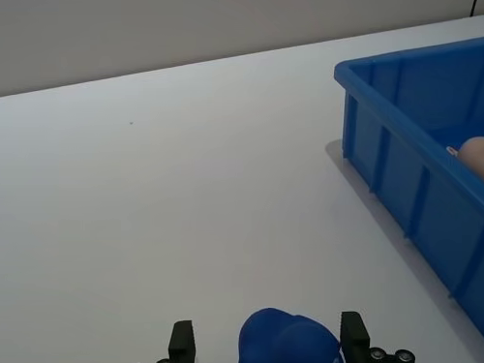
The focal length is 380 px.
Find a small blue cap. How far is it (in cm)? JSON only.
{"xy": [287, 357], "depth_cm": 14.1}
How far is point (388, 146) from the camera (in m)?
0.23
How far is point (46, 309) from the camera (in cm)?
21.0
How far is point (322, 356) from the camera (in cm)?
14.1
